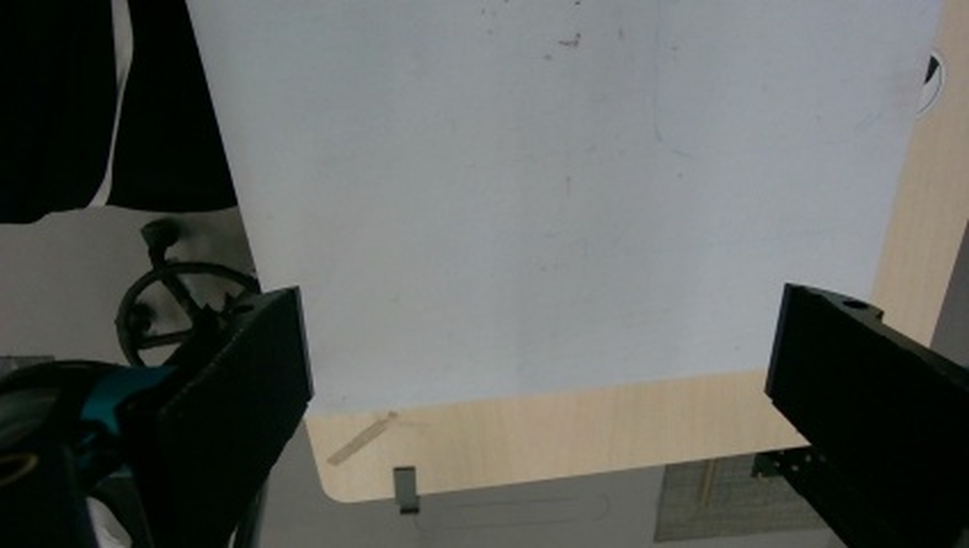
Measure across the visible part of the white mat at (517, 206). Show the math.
Real size ≈ 51.5 cm
Opposite edges: (241, 206), (890, 206)
Size in the image = 890 - 241 = 649 px
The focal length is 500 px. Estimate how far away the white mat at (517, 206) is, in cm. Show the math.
Depth = focal length · real size / size in the image = 500 · 51.5 / 649 = 39.7 cm
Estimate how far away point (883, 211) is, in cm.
40.8
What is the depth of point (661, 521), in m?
1.537
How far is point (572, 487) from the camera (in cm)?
145.2
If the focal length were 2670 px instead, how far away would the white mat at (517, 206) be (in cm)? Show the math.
Depth = focal length · real size / size in the image = 2670 · 51.5 / 649 = 211.9 cm
